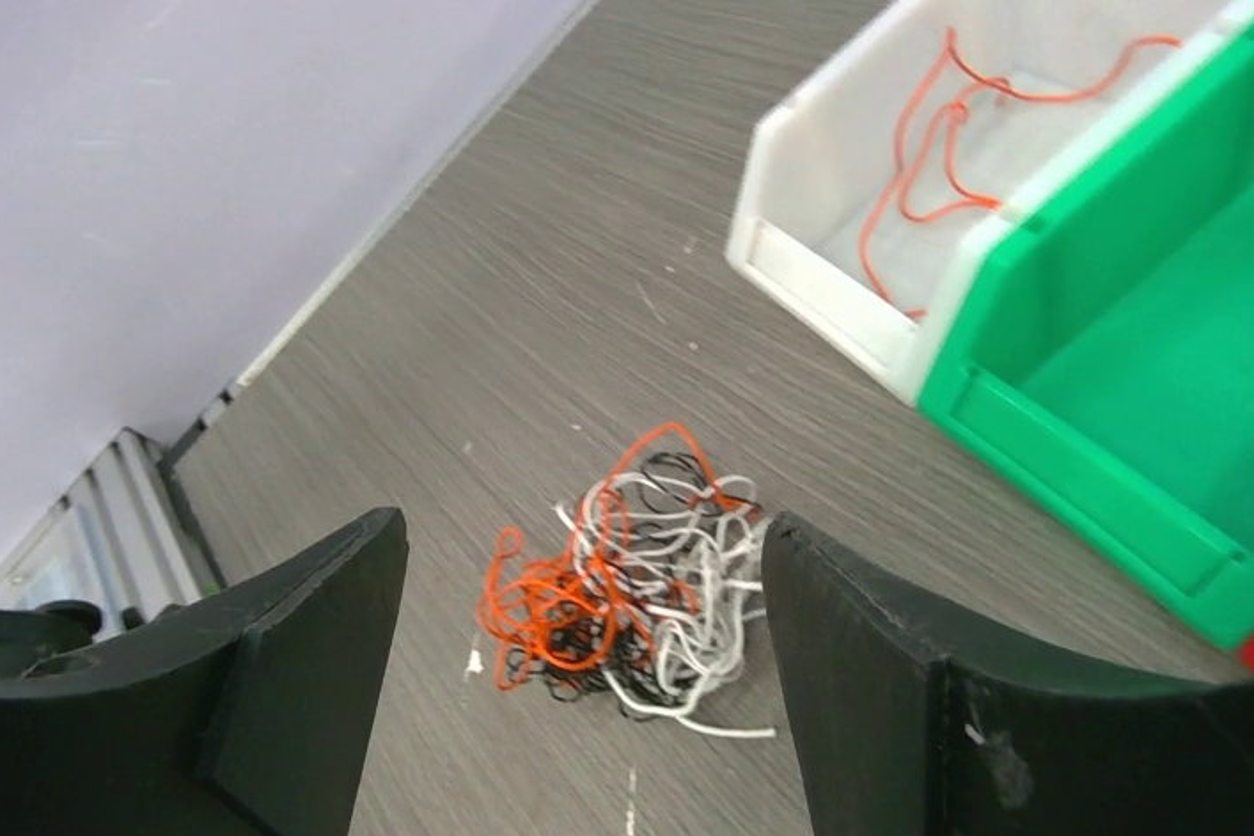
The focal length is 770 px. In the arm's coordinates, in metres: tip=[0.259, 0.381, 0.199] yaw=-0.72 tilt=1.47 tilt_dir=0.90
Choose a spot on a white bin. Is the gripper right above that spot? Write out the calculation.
White bin: at (1049, 43)
Where the gripper would land: (806, 724)
Error right in the image ~ 0.162 m
Error up in the image ~ 0.269 m
Image right, in the arm's axes = (cos(yaw), sin(yaw)) = (cos(-0.72), sin(-0.72)) = (0.752, -0.659)
Image up, in the arm's axes = (-sin(yaw), cos(yaw)) = (0.659, 0.752)
Move = error right * image right + error up * image up = 0.162 * (0.752, -0.659) + 0.269 * (0.659, 0.752) = (0.299, 0.096) m
New position = tip + move = (0.259, 0.381) + (0.299, 0.096) = (0.558, 0.477) m
Distance to move = sqrt(0.299**2 + 0.096**2) = 0.314 m
Lined up (within 0.02 m)? 0.314 >= 0.02, so no
